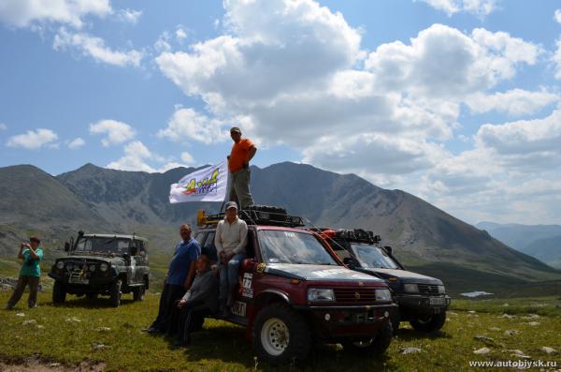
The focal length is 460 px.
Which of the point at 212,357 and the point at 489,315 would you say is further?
the point at 489,315

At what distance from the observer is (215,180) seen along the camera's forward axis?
43.8 feet

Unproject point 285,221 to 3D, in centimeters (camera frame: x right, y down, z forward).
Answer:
(12, 80, 1030)

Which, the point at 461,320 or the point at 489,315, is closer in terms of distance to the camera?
the point at 461,320

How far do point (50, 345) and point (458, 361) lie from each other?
7.53 m

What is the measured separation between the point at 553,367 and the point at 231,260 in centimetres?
602

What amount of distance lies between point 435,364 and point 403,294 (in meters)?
2.83

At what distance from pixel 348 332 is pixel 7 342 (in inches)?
249

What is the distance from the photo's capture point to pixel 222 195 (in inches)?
507

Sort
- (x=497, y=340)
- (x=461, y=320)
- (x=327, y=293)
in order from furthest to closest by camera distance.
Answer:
1. (x=461, y=320)
2. (x=497, y=340)
3. (x=327, y=293)

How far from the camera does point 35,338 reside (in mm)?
8914

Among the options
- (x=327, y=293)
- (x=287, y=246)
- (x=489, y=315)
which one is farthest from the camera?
(x=489, y=315)

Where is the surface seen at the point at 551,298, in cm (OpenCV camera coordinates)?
(4657, 1930, 7831)

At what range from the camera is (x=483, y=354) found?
29.1 ft

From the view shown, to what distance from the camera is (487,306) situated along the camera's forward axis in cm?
2548

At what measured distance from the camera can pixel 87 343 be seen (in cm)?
878

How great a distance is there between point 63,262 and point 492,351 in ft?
42.1

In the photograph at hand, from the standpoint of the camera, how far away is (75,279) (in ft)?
48.3

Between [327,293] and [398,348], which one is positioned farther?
[398,348]

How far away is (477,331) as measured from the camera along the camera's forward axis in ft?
41.0

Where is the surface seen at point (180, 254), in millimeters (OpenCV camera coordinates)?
(-2200, 1508, 10055)

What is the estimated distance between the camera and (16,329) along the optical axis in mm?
9711

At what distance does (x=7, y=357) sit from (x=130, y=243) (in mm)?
9830
